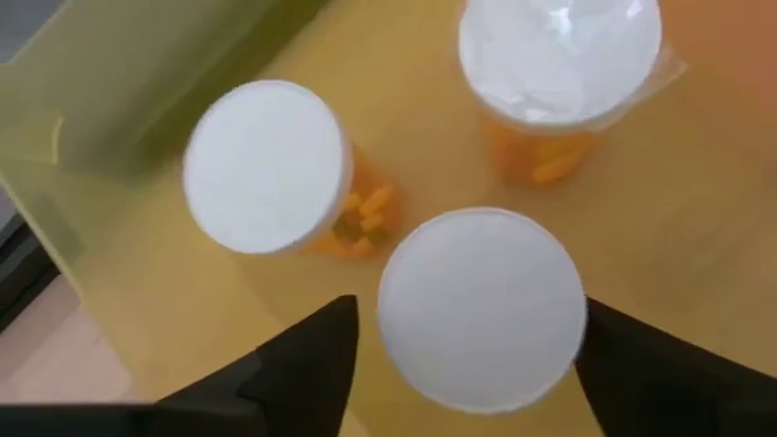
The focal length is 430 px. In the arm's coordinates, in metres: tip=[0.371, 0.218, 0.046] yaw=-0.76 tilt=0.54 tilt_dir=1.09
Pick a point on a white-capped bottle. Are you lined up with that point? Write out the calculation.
White-capped bottle: pixel (482, 306)
Where the gripper would land: (464, 316)
Error right in the image ≈ 0.005 m
Error up in the image ≈ 0.002 m
Image right, in the arm's axes = (cos(yaw), sin(yaw)) = (cos(-0.76), sin(-0.76)) = (0.725, -0.689)
Image up, in the arm's axes = (-sin(yaw), cos(yaw)) = (0.689, 0.725)
Move = error right · image right + error up · image up = 0.005 · (0.725, -0.689) + 0.002 · (0.689, 0.725) = (0.005, -0.002) m
Target = tip + move = (0.371, 0.218) + (0.005, -0.002) = (0.376, 0.216) m
Length of the move = √(0.005² + (-0.002)²) = 0.005 m
Lined up (within 0.02 m)? 0.005 < 0.02, so yes
